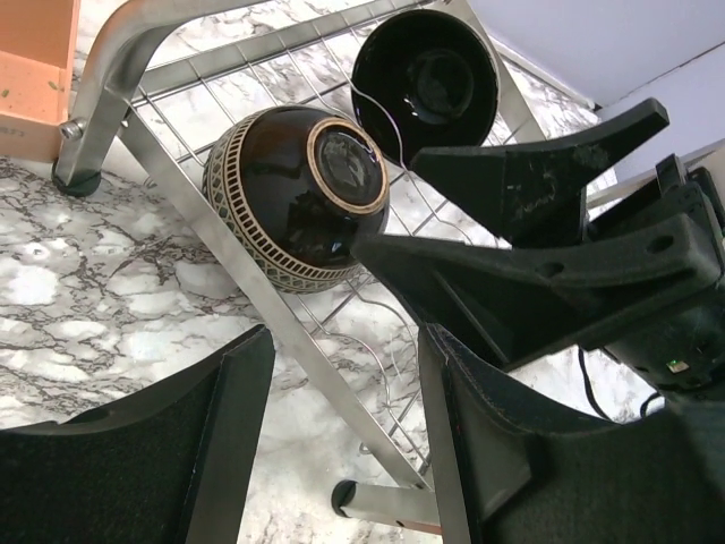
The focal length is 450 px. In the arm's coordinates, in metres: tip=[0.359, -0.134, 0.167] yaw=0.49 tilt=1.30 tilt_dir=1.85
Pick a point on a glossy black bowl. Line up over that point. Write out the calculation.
Glossy black bowl: pixel (296, 178)
Where the gripper would land: (199, 381)
Offset right in the image ≈ 0.002 m
Offset up in the image ≈ 0.085 m
Image right, in the arm's axes = (cos(yaw), sin(yaw)) = (cos(0.49), sin(0.49)) = (0.882, 0.471)
Image up, in the arm's axes = (-sin(yaw), cos(yaw)) = (-0.471, 0.882)
Move = offset right · image right + offset up · image up = 0.002 · (0.882, 0.471) + 0.085 · (-0.471, 0.882) = (-0.038, 0.076) m
New position = tip + move = (0.359, -0.134) + (-0.038, 0.076) = (0.321, -0.058) m
Distance to move = √((-0.038)² + 0.076²) = 0.085 m
Already lined up (within 0.02 m)? 0.085 ≥ 0.02, so no
